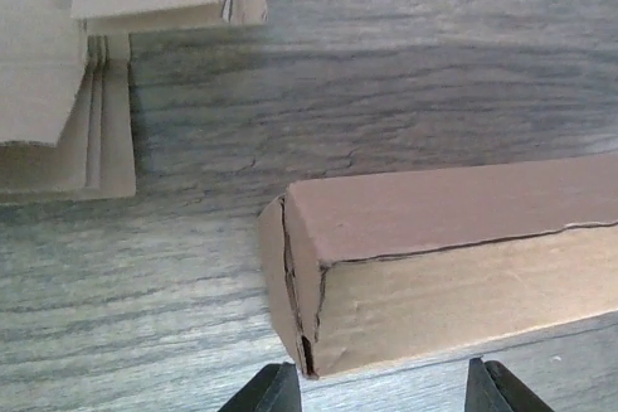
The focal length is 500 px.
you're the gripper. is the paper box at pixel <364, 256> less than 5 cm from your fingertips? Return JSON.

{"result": true}

